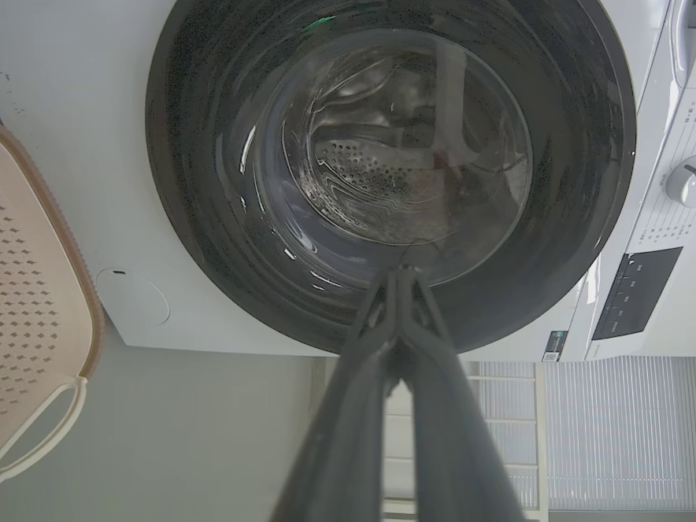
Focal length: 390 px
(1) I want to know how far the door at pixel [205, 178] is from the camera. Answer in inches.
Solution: Roughly 17.9 inches.
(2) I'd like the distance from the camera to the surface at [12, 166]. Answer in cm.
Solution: Roughly 40.0 centimetres.
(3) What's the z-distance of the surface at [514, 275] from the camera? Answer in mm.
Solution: Roughly 454 millimetres.
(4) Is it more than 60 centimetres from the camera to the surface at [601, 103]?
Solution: No.
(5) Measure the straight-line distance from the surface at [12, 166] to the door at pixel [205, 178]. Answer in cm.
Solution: Roughly 16.8 centimetres.
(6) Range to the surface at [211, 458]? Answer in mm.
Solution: Roughly 1023 millimetres.
